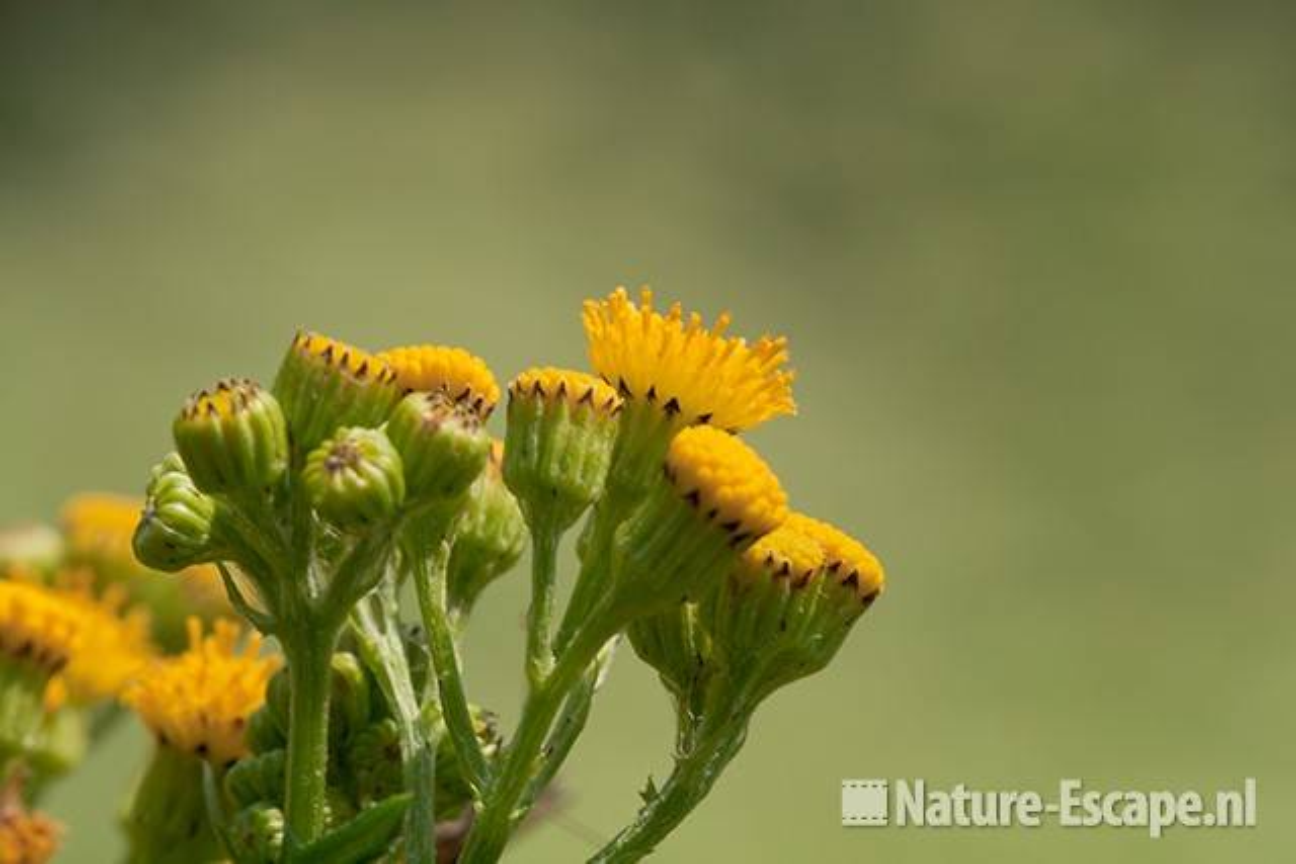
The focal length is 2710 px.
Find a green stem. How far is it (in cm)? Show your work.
Pixel: (448, 664)
Endpoints: (418, 551), (476, 794)
Span in pixels = sqrt((476 - 418)**2 + (794 - 551)**2) = 250 px
Physical span ~ 1.0 cm
Distance = focal length * physical span / span in pixels = 2710 * 1.0 / 250 = 10.8 cm
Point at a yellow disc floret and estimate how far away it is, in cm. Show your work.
Pixel: (687, 363)
Endpoints: (586, 324), (794, 403)
Span in pixels = sqrt((794 - 586)**2 + (403 - 324)**2) = 222 px
Physical span ~ 1.0 cm
Distance = focal length * physical span / span in pixels = 2710 * 1.0 / 222 = 12.2 cm
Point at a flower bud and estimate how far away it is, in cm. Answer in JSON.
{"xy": [695, 521], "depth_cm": 11.5}
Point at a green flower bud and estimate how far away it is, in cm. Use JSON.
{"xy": [790, 603], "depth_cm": 11.9}
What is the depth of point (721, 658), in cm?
11.9
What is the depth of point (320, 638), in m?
0.11
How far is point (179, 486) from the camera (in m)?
0.12
